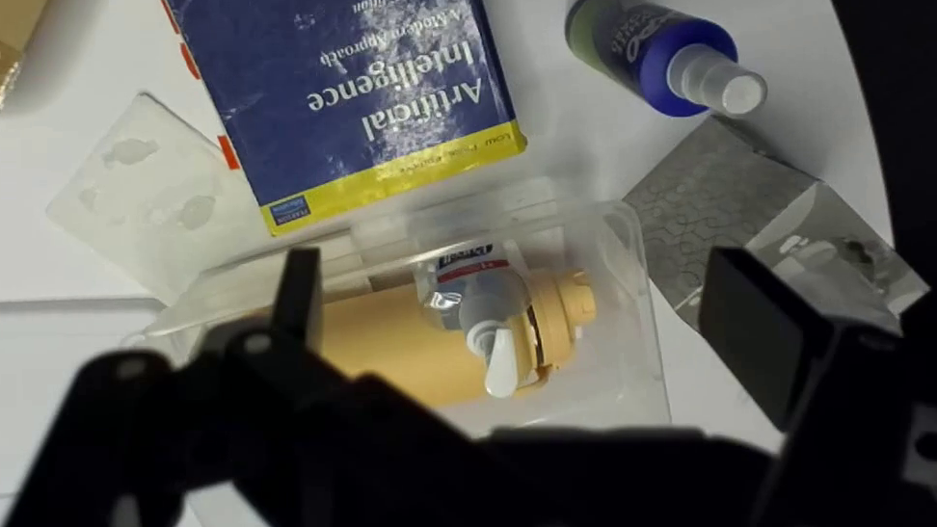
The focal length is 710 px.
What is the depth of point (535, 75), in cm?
50.1
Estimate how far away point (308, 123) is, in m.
0.46
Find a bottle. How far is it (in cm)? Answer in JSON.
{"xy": [655, 48], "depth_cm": 35.6}
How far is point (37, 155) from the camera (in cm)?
50.4
